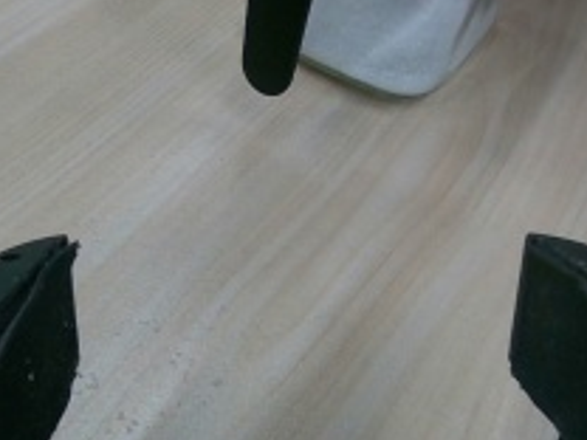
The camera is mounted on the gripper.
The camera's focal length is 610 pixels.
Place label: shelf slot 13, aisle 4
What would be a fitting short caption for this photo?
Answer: Gripper view over a wooden surface
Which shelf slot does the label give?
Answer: Slot 13
What's the camera's distance to point <255, 387>? (Unit: cm)
Answer: 13.6 cm
depth of the point at pixel <404, 7>
(Unit: cm)
Answer: 17.3 cm
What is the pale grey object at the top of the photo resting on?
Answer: A light wood-grain surface
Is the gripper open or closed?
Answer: The gripper is open.
